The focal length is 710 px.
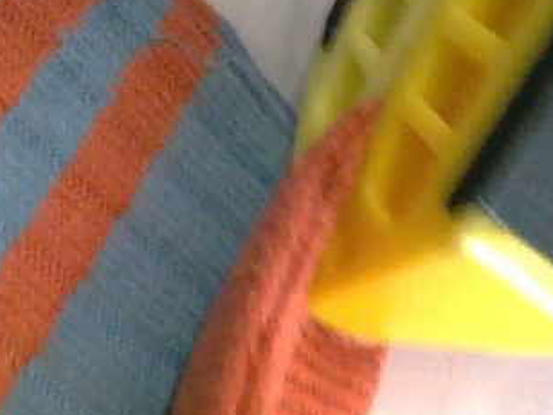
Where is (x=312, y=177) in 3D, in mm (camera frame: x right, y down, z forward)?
(5, -4, 96)

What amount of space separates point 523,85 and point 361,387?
0.067 metres

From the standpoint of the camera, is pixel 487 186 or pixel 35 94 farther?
pixel 35 94

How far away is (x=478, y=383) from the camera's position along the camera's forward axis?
6.34 inches

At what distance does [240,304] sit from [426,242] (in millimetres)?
25

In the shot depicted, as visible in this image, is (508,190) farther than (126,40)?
No

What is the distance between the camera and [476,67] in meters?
0.082

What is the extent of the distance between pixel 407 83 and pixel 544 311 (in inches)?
1.25

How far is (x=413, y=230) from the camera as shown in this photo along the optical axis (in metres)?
0.084

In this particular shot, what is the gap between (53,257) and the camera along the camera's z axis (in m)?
0.093

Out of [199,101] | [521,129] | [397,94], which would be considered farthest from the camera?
[199,101]

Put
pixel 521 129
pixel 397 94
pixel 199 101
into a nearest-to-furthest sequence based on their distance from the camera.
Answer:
pixel 521 129
pixel 397 94
pixel 199 101

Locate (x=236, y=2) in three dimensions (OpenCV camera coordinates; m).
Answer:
(-0.008, -0.037, 0.131)

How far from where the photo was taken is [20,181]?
0.301 feet

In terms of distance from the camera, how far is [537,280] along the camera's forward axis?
83 mm

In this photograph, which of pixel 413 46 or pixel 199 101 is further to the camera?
pixel 199 101

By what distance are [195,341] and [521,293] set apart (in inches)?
1.74

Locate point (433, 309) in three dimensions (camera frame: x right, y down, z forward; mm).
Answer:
(20, 13, 95)

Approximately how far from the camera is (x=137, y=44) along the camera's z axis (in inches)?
4.23

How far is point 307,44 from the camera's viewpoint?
5.60 inches

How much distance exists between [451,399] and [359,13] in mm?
87

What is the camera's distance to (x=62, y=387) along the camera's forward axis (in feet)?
0.296
